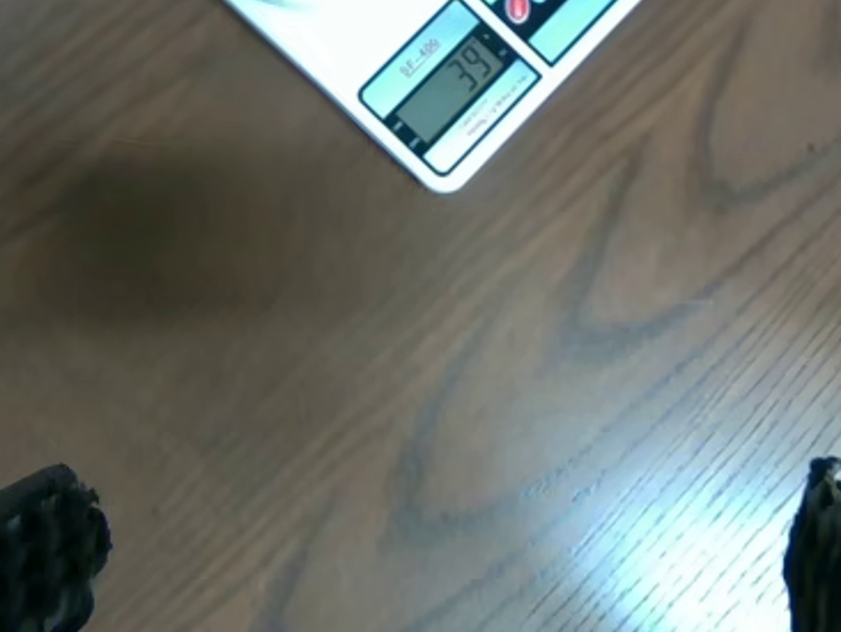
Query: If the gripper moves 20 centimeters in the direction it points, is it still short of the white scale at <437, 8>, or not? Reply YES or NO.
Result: YES
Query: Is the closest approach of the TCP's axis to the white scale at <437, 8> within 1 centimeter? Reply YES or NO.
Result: NO
